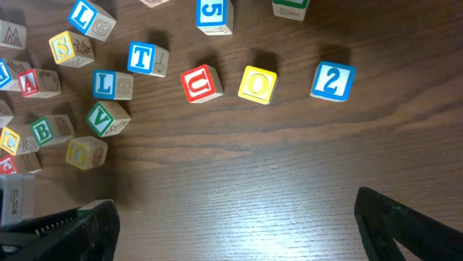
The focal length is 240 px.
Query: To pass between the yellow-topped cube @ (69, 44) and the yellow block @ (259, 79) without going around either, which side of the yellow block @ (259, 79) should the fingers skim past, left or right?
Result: left
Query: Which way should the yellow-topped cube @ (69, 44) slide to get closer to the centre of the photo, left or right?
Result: right
